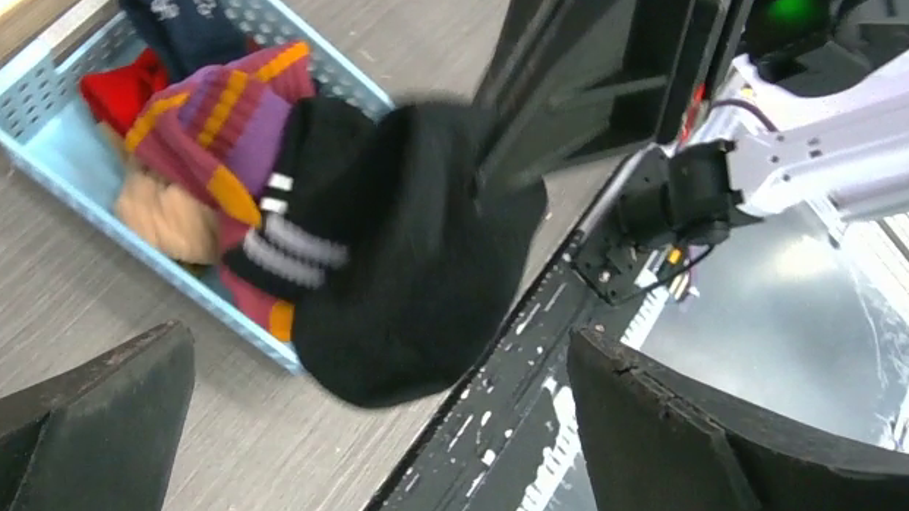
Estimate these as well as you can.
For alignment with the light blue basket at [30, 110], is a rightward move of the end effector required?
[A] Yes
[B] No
[B] No
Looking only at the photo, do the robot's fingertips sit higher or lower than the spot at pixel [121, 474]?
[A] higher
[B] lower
[A] higher
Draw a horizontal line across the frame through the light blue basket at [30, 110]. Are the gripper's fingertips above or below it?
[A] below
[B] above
[A] below
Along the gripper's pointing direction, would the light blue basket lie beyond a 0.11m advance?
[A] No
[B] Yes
[B] Yes
